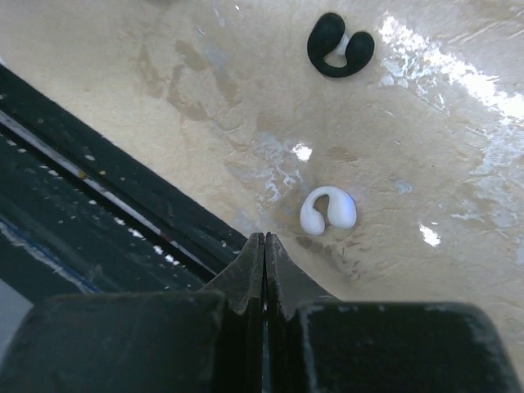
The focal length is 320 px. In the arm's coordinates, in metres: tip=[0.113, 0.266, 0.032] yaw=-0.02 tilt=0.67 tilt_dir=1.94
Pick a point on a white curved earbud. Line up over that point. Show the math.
White curved earbud: at (341, 208)
Where the gripper would land: (279, 222)
Offset right in the picture ≈ 0.032 m
Offset up in the picture ≈ 0.013 m
Picture right, in the arm's axes = (cos(yaw), sin(yaw)) = (cos(-0.02), sin(-0.02)) = (1.000, -0.020)
Picture up, in the arm's axes = (-sin(yaw), cos(yaw)) = (0.020, 1.000)
Move = offset right × picture right + offset up × picture up = 0.032 × (1.000, -0.020) + 0.013 × (0.020, 1.000) = (0.032, 0.012) m
Goal = tip + move = (0.113, 0.266) + (0.032, 0.012) = (0.145, 0.278) m
Length of the move = √(0.032² + 0.012²) = 0.034 m
Lined up before moving (within 0.02 m)? 0.034 ≥ 0.02, so no
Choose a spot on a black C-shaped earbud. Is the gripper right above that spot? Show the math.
Black C-shaped earbud: at (326, 36)
Where the gripper would land: (279, 222)
Offset right in the picture ≈ 0.022 m
Offset up in the picture ≈ 0.087 m
Picture right, in the arm's axes = (cos(yaw), sin(yaw)) = (cos(-0.02), sin(-0.02)) = (1.000, -0.020)
Picture up, in the arm's axes = (-sin(yaw), cos(yaw)) = (0.020, 1.000)
Move = offset right × picture right + offset up × picture up = 0.022 × (1.000, -0.020) + 0.087 × (0.020, 1.000) = (0.024, 0.087) m
Goal = tip + move = (0.113, 0.266) + (0.024, 0.087) = (0.137, 0.353) m
Length of the move = √(0.024² + 0.087²) = 0.090 m
Lined up (within 0.02 m)? 0.090 ≥ 0.02, so no
